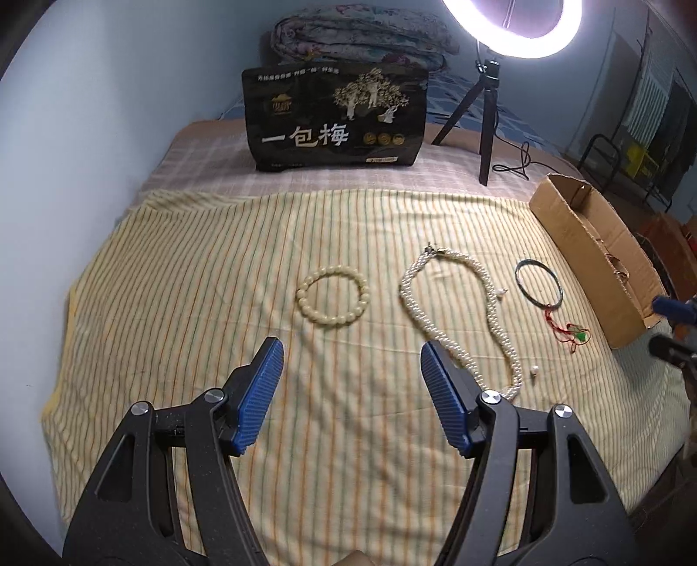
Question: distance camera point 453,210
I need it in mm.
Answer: Estimated at 308 mm.

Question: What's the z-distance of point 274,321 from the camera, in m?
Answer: Depth: 0.209 m.

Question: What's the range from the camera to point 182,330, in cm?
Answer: I'd estimate 19.3 cm.

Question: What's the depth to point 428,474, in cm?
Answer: That's 14.8 cm.

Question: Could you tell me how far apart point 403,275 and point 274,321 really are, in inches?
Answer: Looks like 4.8 in.

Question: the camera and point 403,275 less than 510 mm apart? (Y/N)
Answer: Y

